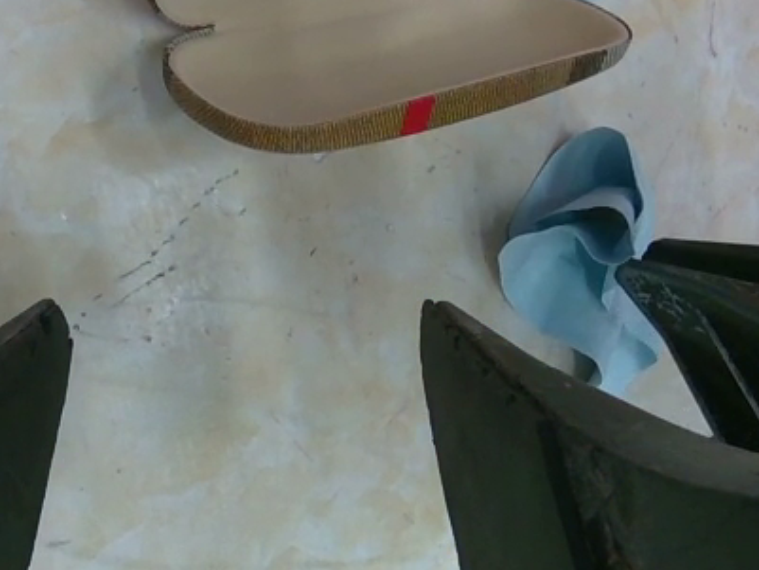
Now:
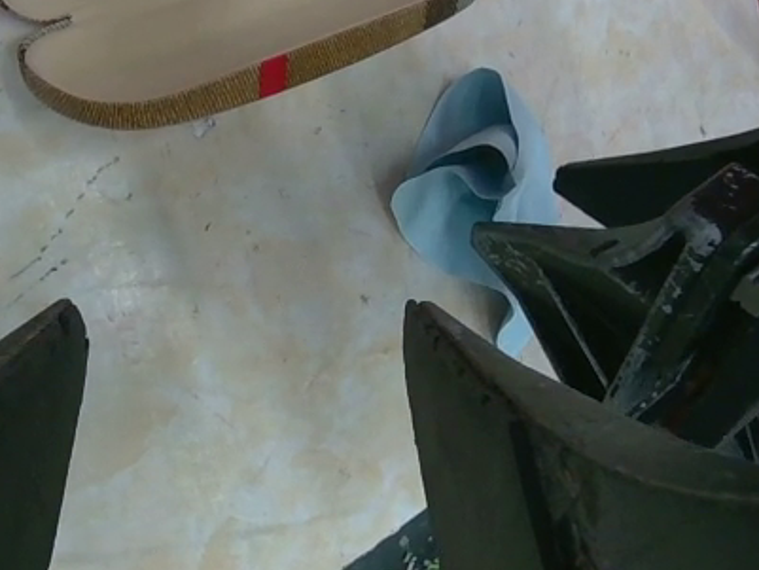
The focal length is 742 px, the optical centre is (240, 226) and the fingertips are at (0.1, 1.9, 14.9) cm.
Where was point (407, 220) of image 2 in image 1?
[511, 273]
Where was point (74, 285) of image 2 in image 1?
[178, 293]
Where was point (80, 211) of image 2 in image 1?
[194, 220]
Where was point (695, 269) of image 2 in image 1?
out of view
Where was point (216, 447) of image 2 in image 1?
[289, 474]
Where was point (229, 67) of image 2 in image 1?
[378, 102]
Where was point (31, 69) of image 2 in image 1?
[176, 75]
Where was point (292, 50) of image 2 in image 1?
[439, 92]
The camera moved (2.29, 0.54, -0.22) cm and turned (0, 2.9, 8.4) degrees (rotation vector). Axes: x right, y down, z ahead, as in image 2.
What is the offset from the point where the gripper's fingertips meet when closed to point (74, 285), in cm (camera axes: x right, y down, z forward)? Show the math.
In image 1: (178, 293)
Lens distortion: small
Without the rotation = (178, 293) rotated by (0, -2.9, -8.4) degrees = (151, 304)
Disparity in x = 151 - 74 = 77 px
Pixels from centre = 151 - 240 = -89 px
Depth = (focal length · move right - pixels from centre · move ahead) / disparity = (742 · 2.29 - (-89) · (-0.22)) / 77 = (1699.18 - 19.58) / 77 = 1679.6 / 77 = 21.8 cm
Right of the camera = (x - centre x) · depth / focal length = (74 - 240) · 21.8 / 742 = -4.9 cm
Down from the camera = (y - centre y) · depth / focal length = (285 - 226) · 21.8 / 742 = 1.7 cm
Offset = (right, down, depth) - fingertips = (-4.9, 1.7, 21.8) - (0.1, 1.9, 14.9) = (-5.0, -0.2, 6.9) cm
Would the fingertips close on that exact spot? no
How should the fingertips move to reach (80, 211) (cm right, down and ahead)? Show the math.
In image 1: (194, 220)
Lens distortion: small
Without the rotation = (194, 220) rotated by (0, -2.9, -8.4) degrees = (156, 230)
Disparity in x = 156 - 80 = 76 px
Pixels from centre = 156 - 240 = -84 px
Depth = (focal length · move right - pixels from centre · move ahead) / disparity = (742 · 2.29 - (-84) · (-0.22)) / 76 = (1699.18 - 18.48) / 76 = 1680.7 / 76 = 22.1 cm
Right of the camera = (x - centre x) · depth / focal length = (80 - 240) · 22.1 / 742 = -4.8 cm
Down from the camera = (y - centre y) · depth / focal length = (211 - 226) · 22.1 / 742 = -0.4 cm
Offset = (right, down, depth) - fingertips = (-4.8, -0.4, 22.1) - (0.1, 1.9, 14.9) = (-4.9, -2.3, 7.2) cm
Would the fingertips close on that exact spot? no
